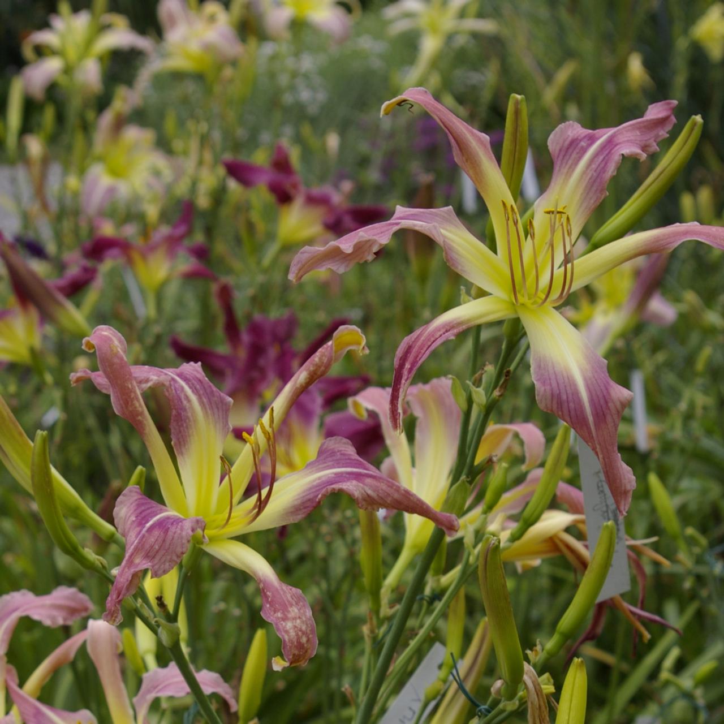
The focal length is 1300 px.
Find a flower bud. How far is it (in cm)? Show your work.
Position in the image: (499, 615)
Opposite edges: (486, 535), (514, 695)
Apparent span = √((514 − 486)² + (695 − 535)²) = 162 px
True span ≈ 6.5 cm
Distance = focal length × true span ÷ apparent span = 1300 × 6.5 ÷ 162 = 52.2 cm
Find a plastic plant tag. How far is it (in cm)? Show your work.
Position in the image: (599, 517)
Opposite edges: (580, 439), (620, 592)
Apparent span = √((620 − 580)² + (592 − 439)²) = 158 px
True span ≈ 7.1 cm
Distance = focal length × true span ÷ apparent span = 1300 × 7.1 ÷ 158 = 58.4 cm
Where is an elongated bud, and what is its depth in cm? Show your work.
Position in the image: (512, 150)
Opposite edges: (494, 242), (521, 96)
Apparent span = √((521 − 494)² + (242 − 96)²) = 148 px
True span ≈ 6.5 cm
Distance = focal length × true span ÷ apparent span = 1300 × 6.5 ÷ 148 = 57.1 cm
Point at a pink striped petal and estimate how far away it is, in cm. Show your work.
Position in the image: (423, 224)
Opposite edges: (304, 248), (499, 261)
Apparent span = √((499 − 304)² + (261 − 248)²) = 195 px
True span ≈ 8.3 cm
Distance = focal length × true span ÷ apparent span = 1300 × 8.3 ÷ 195 = 55.3 cm
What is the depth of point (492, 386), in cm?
55.8
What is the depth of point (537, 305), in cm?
56.5
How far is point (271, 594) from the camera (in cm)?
50.9
